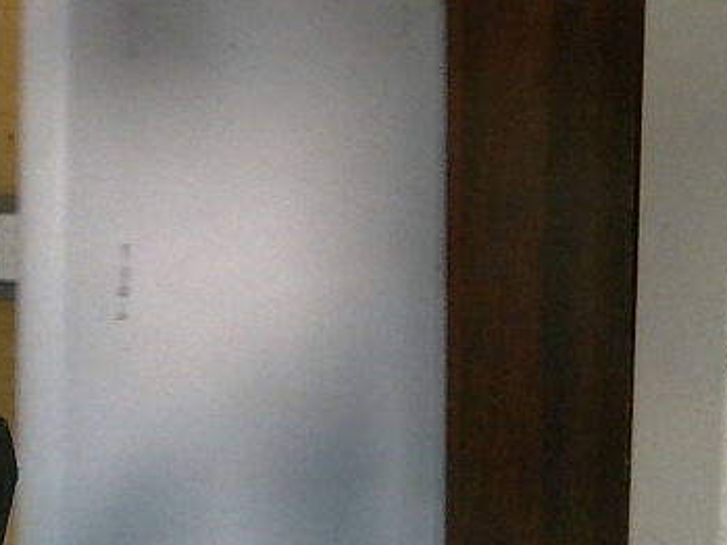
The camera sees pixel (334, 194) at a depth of 253 millimetres.
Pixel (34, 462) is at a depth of 214 millimetres.
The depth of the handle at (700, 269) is 92 millimetres.
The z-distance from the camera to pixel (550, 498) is 226 millimetres.
